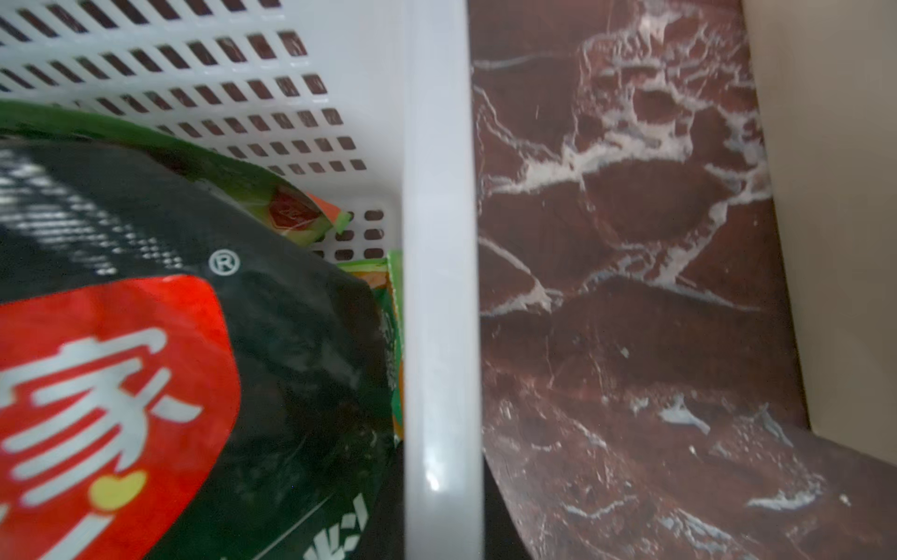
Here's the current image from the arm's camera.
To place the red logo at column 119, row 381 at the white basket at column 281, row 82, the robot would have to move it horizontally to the right in the image.
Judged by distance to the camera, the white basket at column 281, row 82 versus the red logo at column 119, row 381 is farther.
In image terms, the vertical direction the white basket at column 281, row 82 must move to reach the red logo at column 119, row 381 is down.
